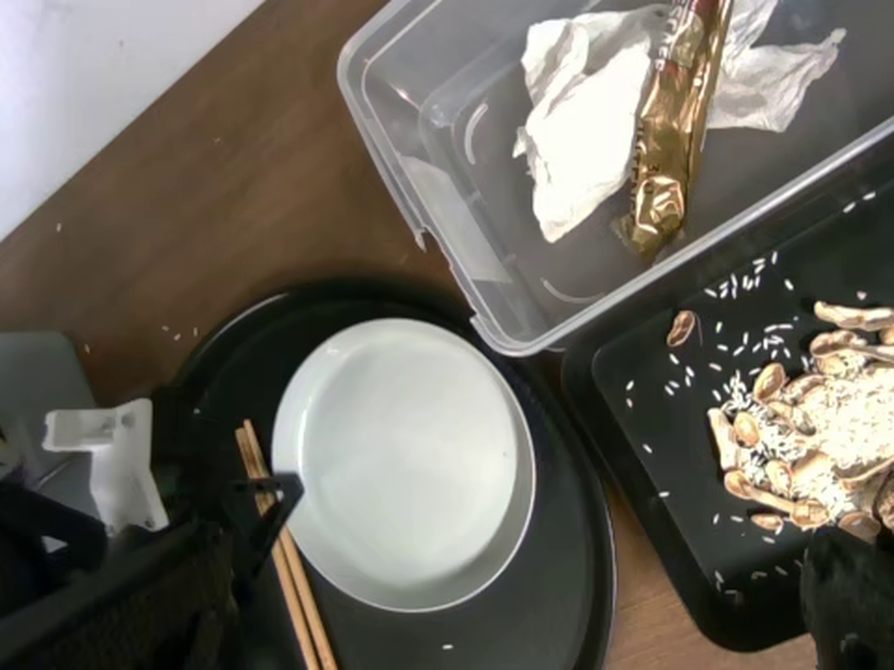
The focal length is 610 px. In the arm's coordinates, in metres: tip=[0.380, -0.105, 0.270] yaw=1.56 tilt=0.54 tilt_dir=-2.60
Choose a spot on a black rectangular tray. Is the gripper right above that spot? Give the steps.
Black rectangular tray: at (880, 244)
Going straight down, the gripper lands at: (654, 406)
Offset right in the image ≈ 0.118 m
Offset up in the image ≈ 0.090 m
Image right, in the arm's axes = (cos(yaw), sin(yaw)) = (cos(1.56), sin(1.56)) = (0.011, 1.000)
Image up, in the arm's axes = (-sin(yaw), cos(yaw)) = (-1.000, 0.011)
Move = offset right × image right + offset up × image up = 0.118 × (0.011, 1.000) + 0.090 × (-1.000, 0.011) = (-0.089, 0.119) m
Target = tip + move = (0.380, -0.105) + (-0.089, 0.119) = (0.291, 0.014) m
Length of the move = √((-0.089)² + 0.119²) = 0.149 m
Lined up (within 0.02 m)? 0.149 ≥ 0.02, so no
